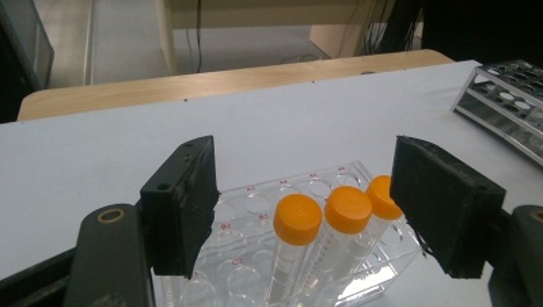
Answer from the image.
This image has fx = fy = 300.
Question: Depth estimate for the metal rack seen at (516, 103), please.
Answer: Approx. 0.387 metres.

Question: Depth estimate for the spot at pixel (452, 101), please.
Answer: Approx. 0.466 metres.

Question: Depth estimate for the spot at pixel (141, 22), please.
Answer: Approx. 2.308 metres.

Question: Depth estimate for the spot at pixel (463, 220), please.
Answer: Approx. 0.070 metres.

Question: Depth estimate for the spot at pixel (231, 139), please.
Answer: Approx. 0.346 metres.

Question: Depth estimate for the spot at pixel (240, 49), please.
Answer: Approx. 2.069 metres.

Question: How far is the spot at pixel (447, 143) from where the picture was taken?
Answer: Approx. 0.384 metres.

